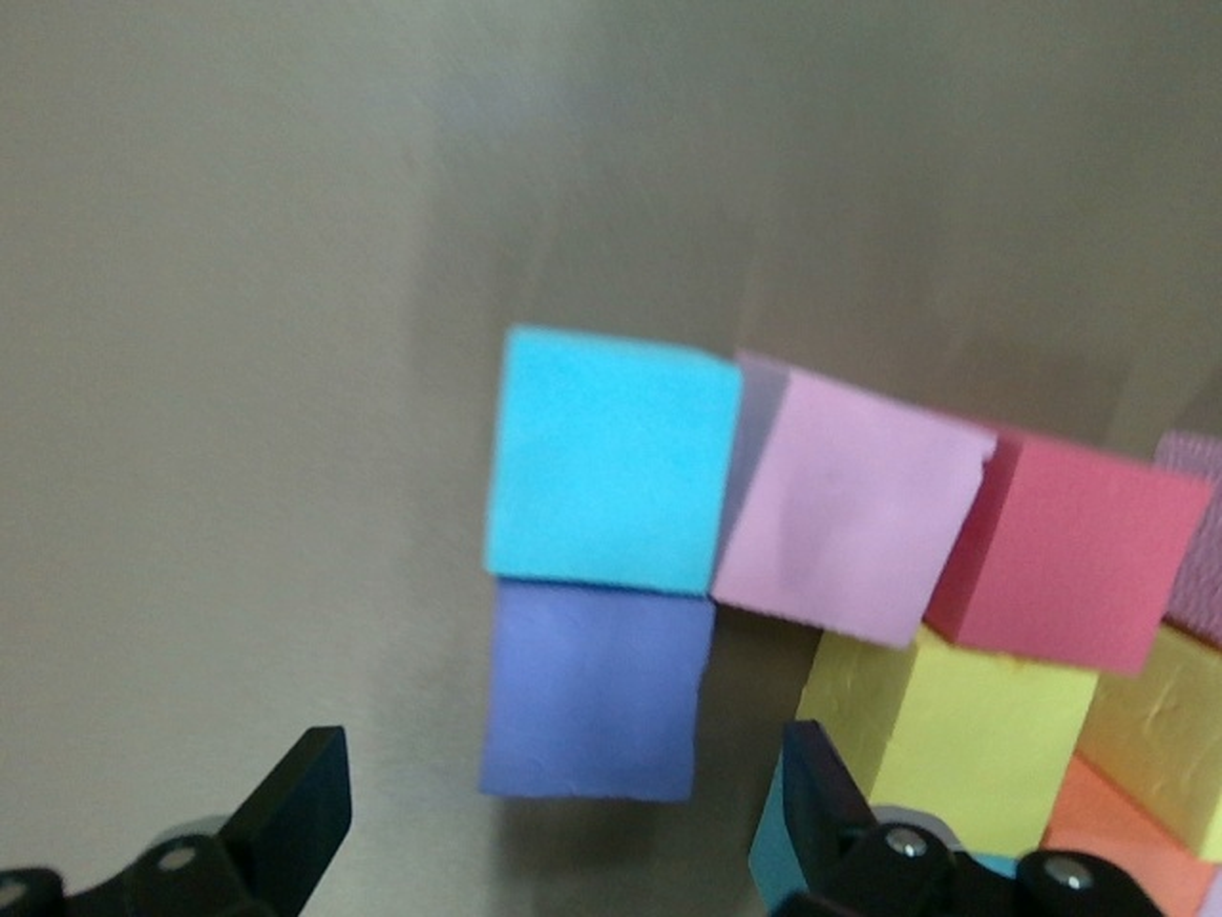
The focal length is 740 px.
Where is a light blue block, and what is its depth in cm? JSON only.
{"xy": [617, 428], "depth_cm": 18.0}
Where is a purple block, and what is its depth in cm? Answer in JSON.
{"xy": [596, 667], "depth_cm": 18.9}
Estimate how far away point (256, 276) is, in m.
0.224
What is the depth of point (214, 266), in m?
0.222
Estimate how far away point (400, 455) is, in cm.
23.9
